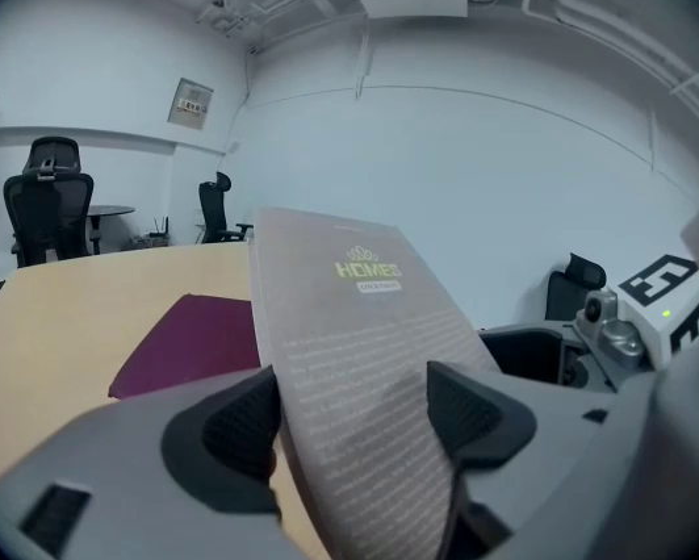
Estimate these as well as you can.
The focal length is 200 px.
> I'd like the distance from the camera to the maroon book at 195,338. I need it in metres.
As far as I can tell, the maroon book at 195,338 is 0.209 m from the camera.
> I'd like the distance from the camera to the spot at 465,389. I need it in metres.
As far as I can tell, the spot at 465,389 is 0.062 m from the camera.
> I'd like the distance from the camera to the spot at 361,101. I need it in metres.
As far as I can tell, the spot at 361,101 is 1.297 m from the camera.
